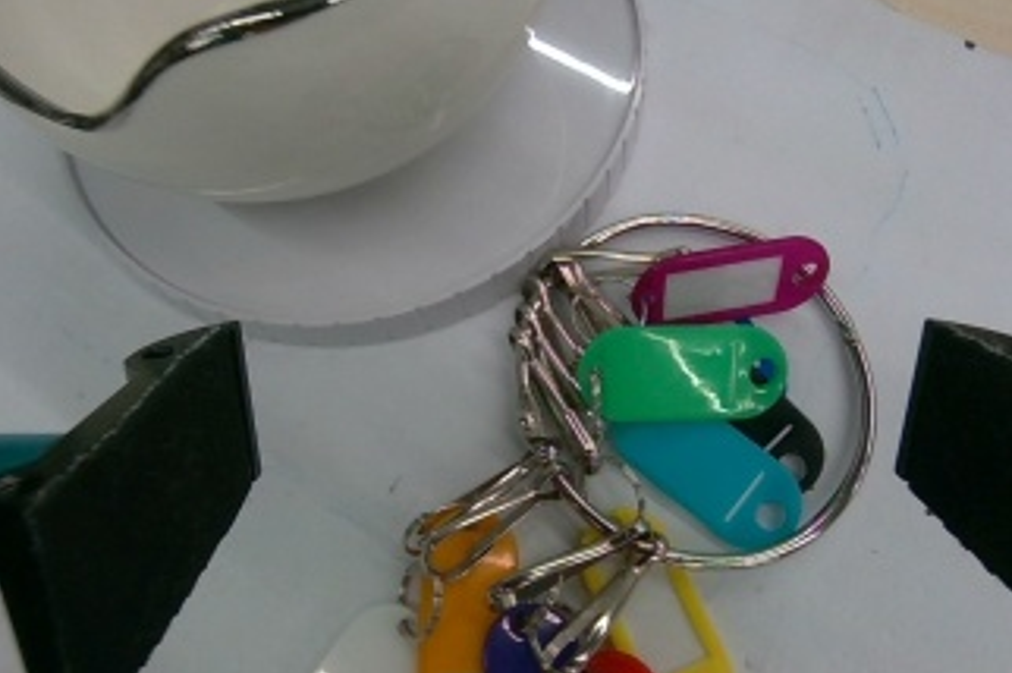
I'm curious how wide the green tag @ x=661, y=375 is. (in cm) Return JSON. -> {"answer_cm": 2.1}
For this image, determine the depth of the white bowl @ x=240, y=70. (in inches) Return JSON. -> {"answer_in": 4.1}
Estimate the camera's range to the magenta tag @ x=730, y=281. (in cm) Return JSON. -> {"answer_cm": 16.1}
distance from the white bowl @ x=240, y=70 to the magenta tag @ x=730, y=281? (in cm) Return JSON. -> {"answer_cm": 11.3}
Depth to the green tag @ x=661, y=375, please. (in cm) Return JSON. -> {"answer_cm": 15.2}
